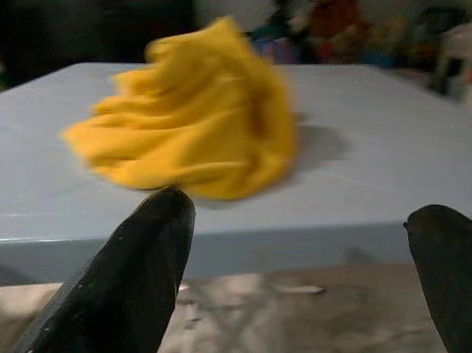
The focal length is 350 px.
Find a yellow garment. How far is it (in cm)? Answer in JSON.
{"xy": [196, 128], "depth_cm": 25.9}
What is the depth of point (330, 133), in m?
0.384
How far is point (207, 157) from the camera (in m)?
0.255
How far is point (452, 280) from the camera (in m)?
0.079
